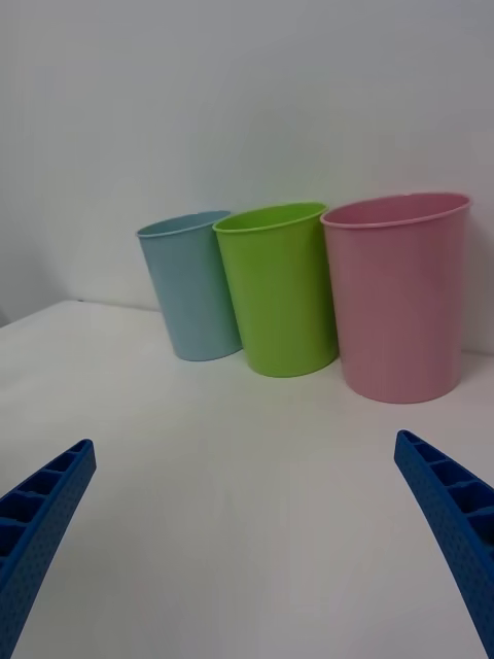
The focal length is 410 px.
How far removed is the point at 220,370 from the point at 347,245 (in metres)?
0.305

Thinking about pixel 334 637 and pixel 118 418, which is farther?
pixel 118 418

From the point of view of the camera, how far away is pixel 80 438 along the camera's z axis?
0.552 m

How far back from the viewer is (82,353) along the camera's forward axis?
0.819 meters

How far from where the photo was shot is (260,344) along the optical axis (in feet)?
1.939

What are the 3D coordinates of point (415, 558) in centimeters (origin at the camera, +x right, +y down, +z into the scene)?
(13.7, 17.9, 31.7)

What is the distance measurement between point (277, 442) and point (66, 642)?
26.5 centimetres

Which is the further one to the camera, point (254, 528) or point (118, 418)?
point (118, 418)

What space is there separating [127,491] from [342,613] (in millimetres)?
254

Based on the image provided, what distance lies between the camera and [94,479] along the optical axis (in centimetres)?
47.2

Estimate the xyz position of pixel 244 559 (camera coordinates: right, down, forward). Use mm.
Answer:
(1, 195, 344)

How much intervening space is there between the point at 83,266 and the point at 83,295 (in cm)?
10.2

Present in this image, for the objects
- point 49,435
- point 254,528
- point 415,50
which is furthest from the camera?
point 49,435

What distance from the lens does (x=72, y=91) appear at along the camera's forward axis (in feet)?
2.610

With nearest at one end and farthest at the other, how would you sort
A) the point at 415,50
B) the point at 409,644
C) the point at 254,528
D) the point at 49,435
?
the point at 409,644 < the point at 254,528 < the point at 415,50 < the point at 49,435

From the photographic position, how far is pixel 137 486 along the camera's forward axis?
448 millimetres

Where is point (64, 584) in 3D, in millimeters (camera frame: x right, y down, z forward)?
(-158, 222, 353)

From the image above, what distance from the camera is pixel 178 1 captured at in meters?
0.588

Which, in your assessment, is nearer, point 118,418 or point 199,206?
point 118,418

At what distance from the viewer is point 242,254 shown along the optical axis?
1.736 ft

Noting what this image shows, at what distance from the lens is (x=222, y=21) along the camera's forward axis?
1.853ft

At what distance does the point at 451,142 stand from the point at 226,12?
35.8 cm

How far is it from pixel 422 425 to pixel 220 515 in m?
0.243
